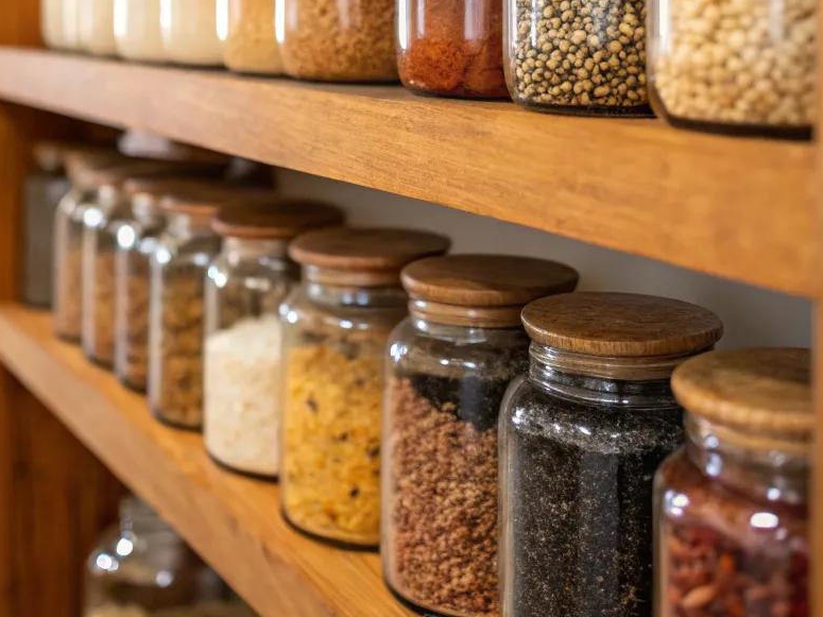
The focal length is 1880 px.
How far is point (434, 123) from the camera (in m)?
0.75
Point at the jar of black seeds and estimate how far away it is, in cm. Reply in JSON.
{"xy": [588, 501], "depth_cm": 72.4}
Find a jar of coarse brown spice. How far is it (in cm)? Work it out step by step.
Location: (455, 429)
Edge pixels: (428, 612), (474, 256)
Size in pixels = √((474 − 428)² + (612 − 256)²) = 359 px
Actual size ≈ 16.0 cm
Depth = focal length × actual size / size in pixels = 1880 × 16.0 / 359 = 83.8 cm
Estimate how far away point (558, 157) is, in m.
0.67
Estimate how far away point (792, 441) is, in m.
0.62
